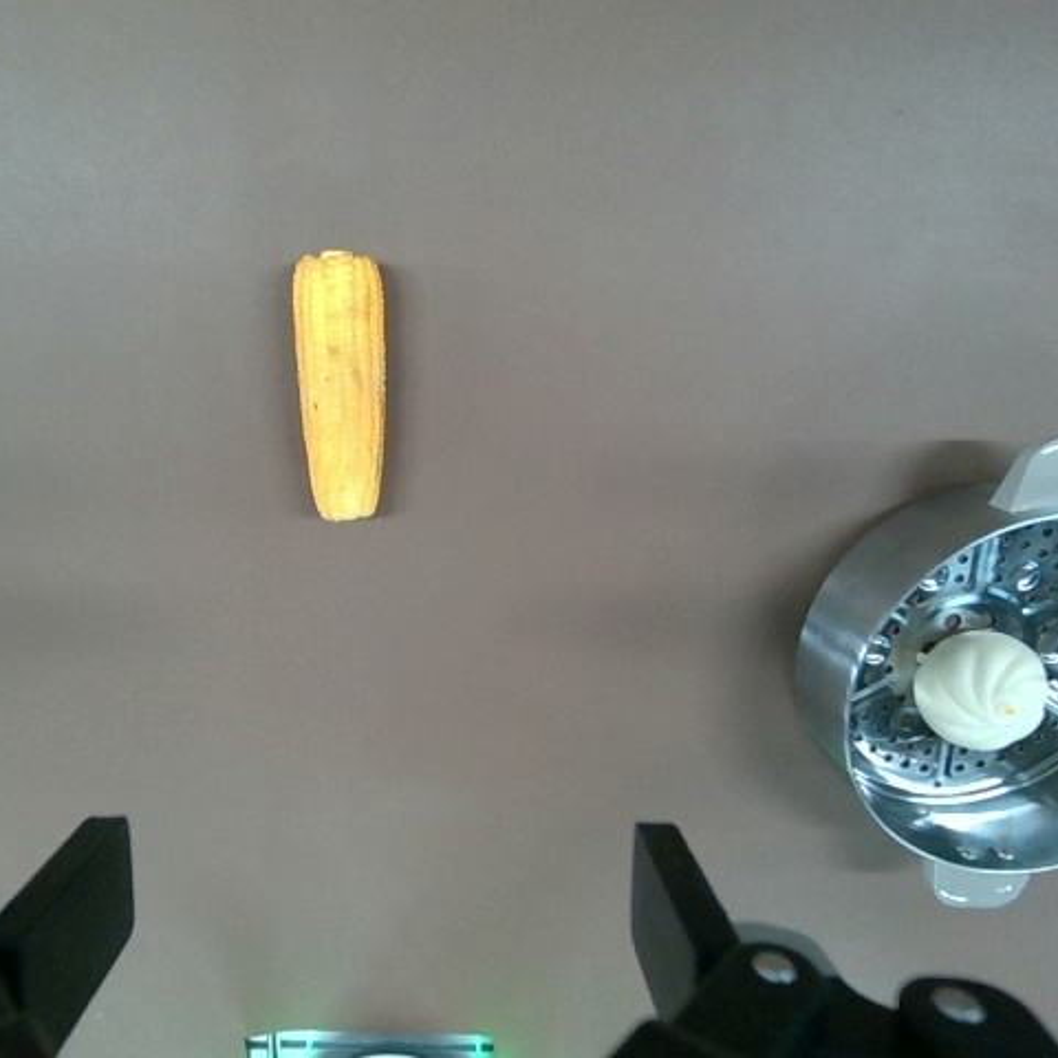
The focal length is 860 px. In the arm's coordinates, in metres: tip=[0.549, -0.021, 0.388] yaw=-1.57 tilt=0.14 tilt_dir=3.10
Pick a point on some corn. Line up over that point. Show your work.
Corn: at (340, 382)
Spot straight below the gripper: (426, 469)
Gap right in the picture ≈ -0.047 m
Gap up in the picture ≈ 0.060 m
Picture right, in the arm's axes = (cos(yaw), sin(yaw)) = (cos(-1.57), sin(-1.57)) = (0.001, -1.000)
Picture up, in the arm's axes = (-sin(yaw), cos(yaw)) = (1.000, 0.001)
Move = gap right × picture right + gap up × picture up = -0.047 × (0.001, -1.000) + 0.060 × (1.000, 0.001) = (0.060, 0.047) m
Goal = tip + move = (0.549, -0.021) + (0.060, 0.047) = (0.609, 0.026) m
Distance to move = √(0.060² + 0.047²) = 0.076 m
Lined up before the move (within 0.02 m)? 0.076 ≥ 0.02, so no
